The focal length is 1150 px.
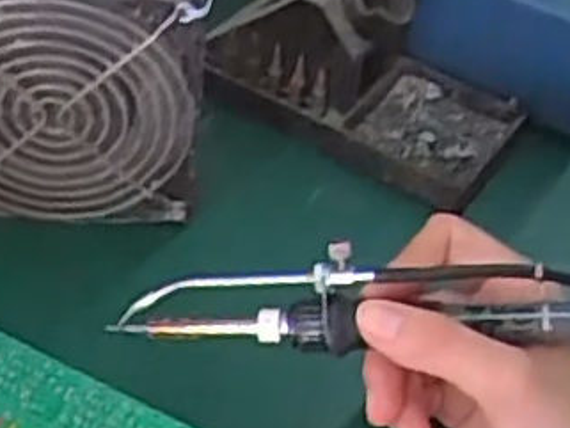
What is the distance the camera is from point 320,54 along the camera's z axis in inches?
21.25

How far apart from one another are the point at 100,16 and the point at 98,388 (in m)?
0.141

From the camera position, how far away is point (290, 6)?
0.540m

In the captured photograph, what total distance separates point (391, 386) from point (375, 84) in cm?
22.2

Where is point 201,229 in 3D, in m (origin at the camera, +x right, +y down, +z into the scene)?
(-0.041, 0.008, 0.568)

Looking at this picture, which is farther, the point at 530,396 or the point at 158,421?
the point at 158,421

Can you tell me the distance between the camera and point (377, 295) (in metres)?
0.400

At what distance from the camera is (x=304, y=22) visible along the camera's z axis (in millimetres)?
534

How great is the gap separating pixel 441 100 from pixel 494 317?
0.213 meters

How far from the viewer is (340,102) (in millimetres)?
548

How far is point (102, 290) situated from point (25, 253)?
0.041m

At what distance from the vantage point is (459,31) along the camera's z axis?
57.1 centimetres

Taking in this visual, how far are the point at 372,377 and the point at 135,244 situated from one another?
15.9cm

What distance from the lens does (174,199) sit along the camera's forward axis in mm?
505

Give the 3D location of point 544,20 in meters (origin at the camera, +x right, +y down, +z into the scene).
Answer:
(0.123, -0.092, 0.548)

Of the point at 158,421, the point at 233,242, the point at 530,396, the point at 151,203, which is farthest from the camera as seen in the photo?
the point at 233,242

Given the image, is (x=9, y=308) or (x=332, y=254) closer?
(x=332, y=254)

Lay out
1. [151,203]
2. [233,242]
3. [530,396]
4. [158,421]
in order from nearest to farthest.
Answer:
[530,396]
[158,421]
[151,203]
[233,242]

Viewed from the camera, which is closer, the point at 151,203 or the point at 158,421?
the point at 158,421

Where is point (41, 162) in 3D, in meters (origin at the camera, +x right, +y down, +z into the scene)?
(-0.104, -0.022, 0.487)

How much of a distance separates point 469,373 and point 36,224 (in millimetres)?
221

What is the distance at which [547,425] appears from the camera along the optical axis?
0.379 m

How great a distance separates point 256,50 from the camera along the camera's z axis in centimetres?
55.7
